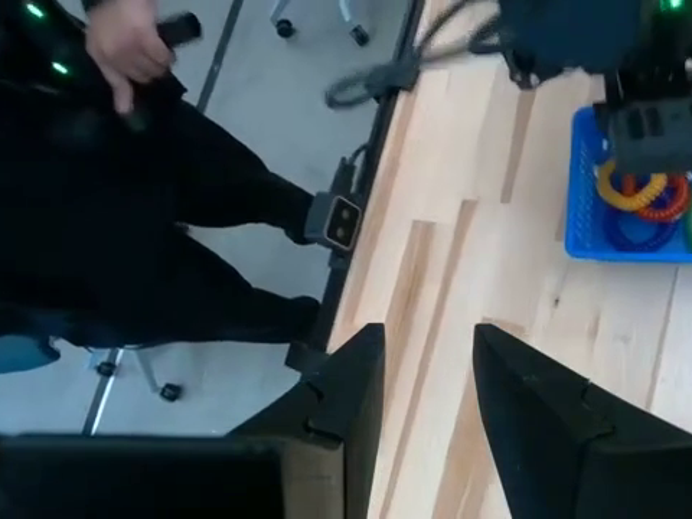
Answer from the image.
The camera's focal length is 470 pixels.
Question: Estimate the camera's range to the spot at (404, 492). I need it in inches. No need to be exact.
Answer: 15

Question: Depth estimate for the spot at (505, 193), please. I need it in inches. No need to be exact.
Answer: 16

Question: please estimate depth for the spot at (655, 81)
I need it in inches. No need to be exact.
Answer: 10

Question: Q: distance between the spot at (599, 391) and the spot at (294, 405), in inches? No need to be exact.
Answer: 2

Question: The spot at (626, 170) is how far from the camera, in inches? No need to be exact.
Answer: 9

Question: Is the distance from the camera to the spot at (599, 391) greater than the distance to the spot at (418, 95)?
Answer: no

Question: Camera distance of the spot at (294, 405), in inches? No need to be exact.
Answer: 3

Question: What's the as-the-crow-flies distance from the spot at (626, 170) to the spot at (418, 95), in inches? No need to be exact.
Answer: 11

